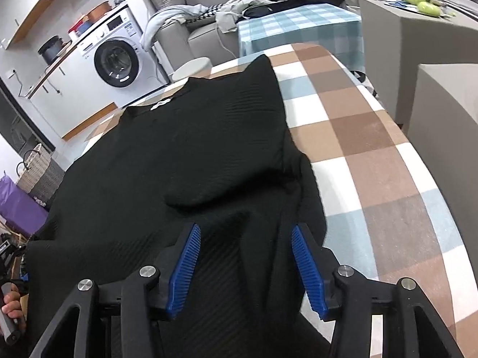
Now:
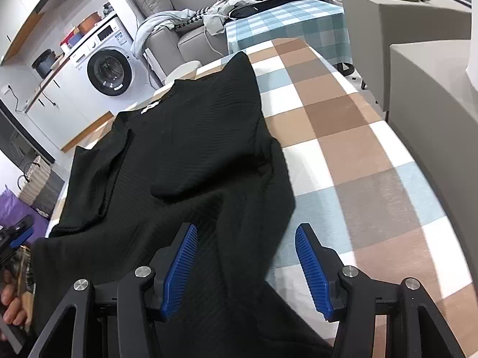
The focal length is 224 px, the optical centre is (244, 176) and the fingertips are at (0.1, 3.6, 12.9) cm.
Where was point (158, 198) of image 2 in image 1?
[172, 207]
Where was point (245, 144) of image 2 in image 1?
[272, 158]
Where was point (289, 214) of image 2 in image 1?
[321, 238]
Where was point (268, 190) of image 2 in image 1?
[300, 212]
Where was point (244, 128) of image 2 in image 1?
[270, 139]
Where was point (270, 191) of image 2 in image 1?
[302, 214]
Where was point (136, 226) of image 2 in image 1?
[147, 237]
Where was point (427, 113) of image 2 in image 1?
[451, 139]
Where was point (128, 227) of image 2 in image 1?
[138, 237]
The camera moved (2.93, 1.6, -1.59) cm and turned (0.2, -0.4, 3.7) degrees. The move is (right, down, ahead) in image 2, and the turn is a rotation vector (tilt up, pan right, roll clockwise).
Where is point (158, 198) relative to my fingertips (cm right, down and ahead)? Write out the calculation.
Match in image 1: (172, 207)
Lens distortion: too large to triangulate
Depth: about 27.6 cm
Right of the camera: about -11.3 cm
Down from the camera: about 3.0 cm
From the fingertips = (right, down, depth) - fingertips = (-11.3, 3.0, 27.6) - (0.1, 3.6, 12.9) = (-11.4, -0.6, 14.7) cm
Between the fingers? no
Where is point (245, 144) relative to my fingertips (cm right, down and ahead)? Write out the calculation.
Match in image 1: (272, 158)
Lens distortion: small
Without the rotation = (272, 158) rotated by (-0.2, 0.4, -3.7) degrees = (272, 157)
Parallax in x = 272 - 245 = 27 px
Pixels from centre = 272 - 244 = 28 px
Depth = (focal length * move right - pixels from centre * move ahead) / parallax = (224 * 2.93 - 28 * (-1.59)) / 27 = (656.32 - (-44.52)) / 27 = 700.84 / 27 = 26.0 cm
Right of the camera = (x - centre x) * depth / focal length = (245 - 244) * 26.0 / 224 = 0.1 cm
Down from the camera = (y - centre y) * depth / focal length = (144 - 176) * 26.0 / 224 = -3.7 cm
From the fingertips = (right, down, depth) - fingertips = (0.1, -3.7, 26.0) - (0.1, 3.6, 12.9) = (0.0, -7.3, 13.1) cm
Between the fingers? no
